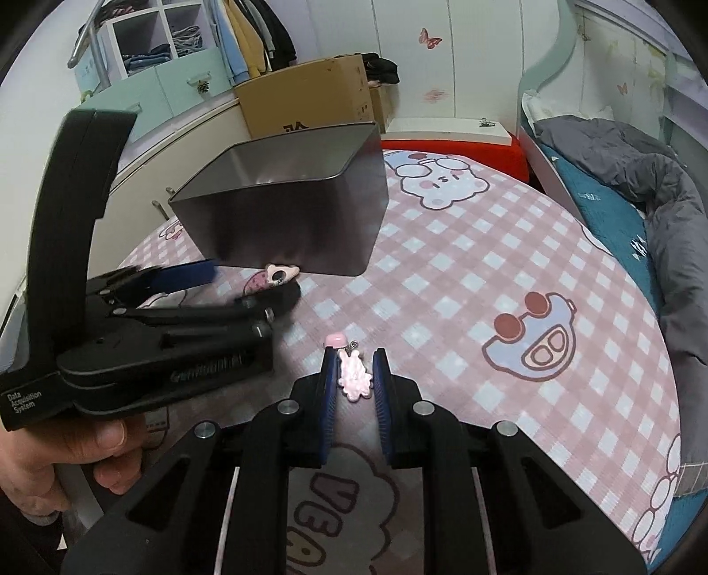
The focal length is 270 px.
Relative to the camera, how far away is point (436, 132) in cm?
112.9

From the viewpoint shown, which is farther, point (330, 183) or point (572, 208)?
point (572, 208)

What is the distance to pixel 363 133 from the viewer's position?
18.1 centimetres

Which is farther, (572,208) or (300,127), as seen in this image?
(300,127)

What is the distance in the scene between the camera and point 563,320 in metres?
0.121

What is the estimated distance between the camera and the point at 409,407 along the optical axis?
0.079 metres

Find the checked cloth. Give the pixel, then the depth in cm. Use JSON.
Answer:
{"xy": [465, 283], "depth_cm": 15.1}

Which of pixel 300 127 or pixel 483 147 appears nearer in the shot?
pixel 300 127

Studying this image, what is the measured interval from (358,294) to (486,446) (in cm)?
11.2

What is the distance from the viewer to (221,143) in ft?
2.737

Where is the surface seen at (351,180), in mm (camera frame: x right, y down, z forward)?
(-1, -55, 132)

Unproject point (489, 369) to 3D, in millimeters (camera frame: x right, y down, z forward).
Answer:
(66, 39, 116)

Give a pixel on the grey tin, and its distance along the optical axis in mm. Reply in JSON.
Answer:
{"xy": [287, 220], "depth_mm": 148}

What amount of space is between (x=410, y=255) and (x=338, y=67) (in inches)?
34.18

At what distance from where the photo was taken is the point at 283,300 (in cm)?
15.0

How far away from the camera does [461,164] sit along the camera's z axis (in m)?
0.230

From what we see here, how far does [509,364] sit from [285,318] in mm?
127

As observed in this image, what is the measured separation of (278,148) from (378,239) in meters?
0.121

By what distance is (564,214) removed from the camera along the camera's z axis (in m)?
0.172
